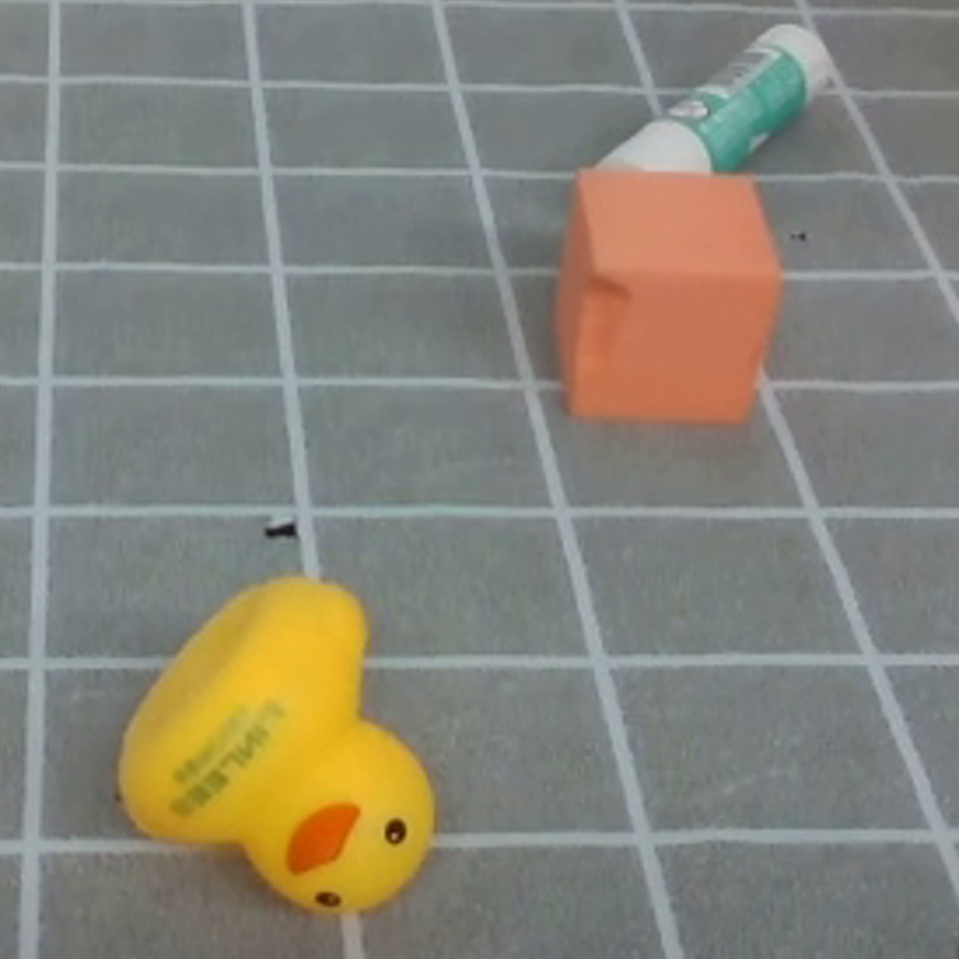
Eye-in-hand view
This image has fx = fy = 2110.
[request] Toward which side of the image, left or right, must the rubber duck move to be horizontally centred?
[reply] Right.
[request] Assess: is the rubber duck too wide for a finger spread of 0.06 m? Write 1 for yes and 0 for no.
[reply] 0
